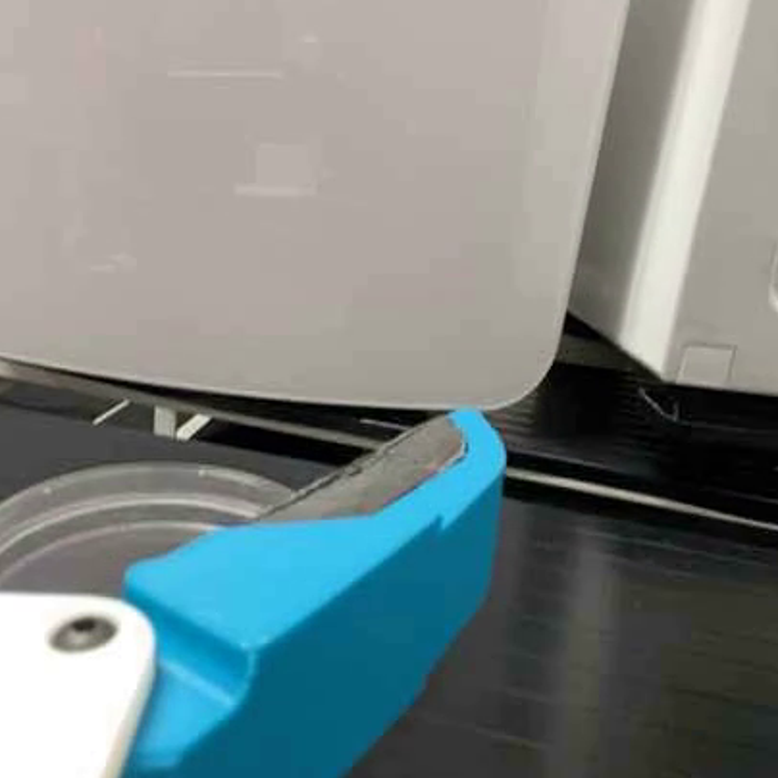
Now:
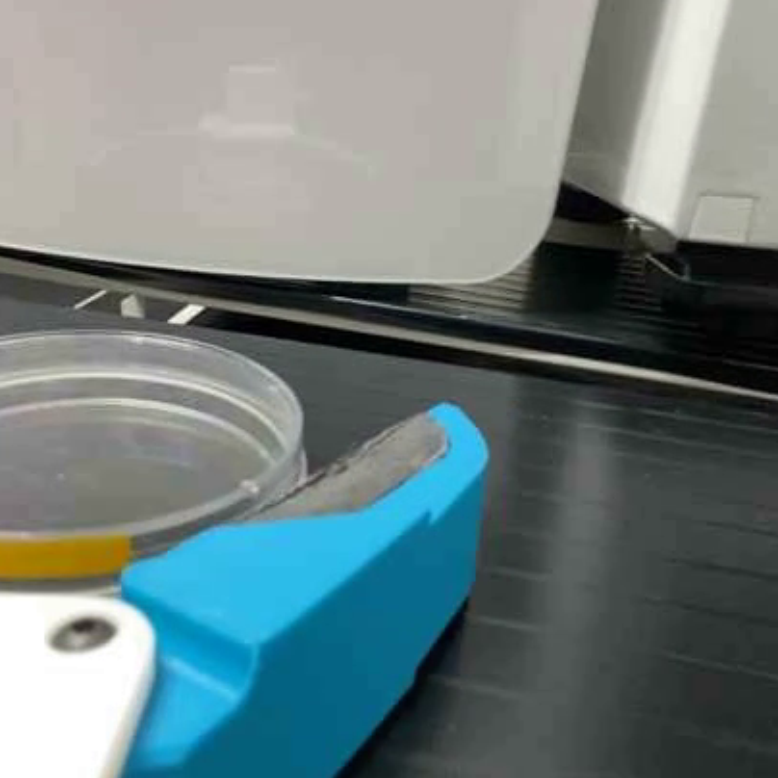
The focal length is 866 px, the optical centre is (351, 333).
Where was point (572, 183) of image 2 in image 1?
[577, 315]
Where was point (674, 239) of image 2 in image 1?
[664, 383]
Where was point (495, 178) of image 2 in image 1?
[507, 322]
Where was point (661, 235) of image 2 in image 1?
[652, 377]
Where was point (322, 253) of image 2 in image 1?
[353, 382]
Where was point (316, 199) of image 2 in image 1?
[349, 335]
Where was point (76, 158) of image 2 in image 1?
[141, 295]
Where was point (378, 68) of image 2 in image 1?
[406, 228]
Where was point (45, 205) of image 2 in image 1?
[111, 334]
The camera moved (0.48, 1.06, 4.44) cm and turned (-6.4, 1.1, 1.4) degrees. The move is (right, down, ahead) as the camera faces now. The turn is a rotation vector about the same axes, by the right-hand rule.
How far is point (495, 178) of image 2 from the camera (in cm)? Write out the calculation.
Match in image 1: (507, 322)
Lens distortion: small
With the camera's turn undone = (507, 322) rotated by (6.4, -1.1, -1.4) degrees = (490, 221)
Shift in y = 221 - 178 = 43 px
Pixels from centre = 221 - 333 = -112 px
Depth = (focal length * move down - pixels from centre * move ahead) / shift = (866 * 1.06 - (-112) * 4.44) / 43 = (917.96 - (-497.28)) / 43 = 1415.24 / 43 = 32.9 cm
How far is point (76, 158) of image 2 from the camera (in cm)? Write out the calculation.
Match in image 1: (141, 295)
Lens distortion: small
With the camera's turn undone = (141, 295) rotated by (6.4, -1.1, -1.4) degrees = (119, 202)
Shift in y = 202 - 158 = 44 px
Pixels from centre = 202 - 333 = -131 px
Depth = (focal length * move down - pixels from centre * move ahead) / shift = (866 * 1.06 - (-131) * 4.44) / 44 = (917.96 - (-581.64)) / 44 = 1499.6 / 44 = 34.1 cm
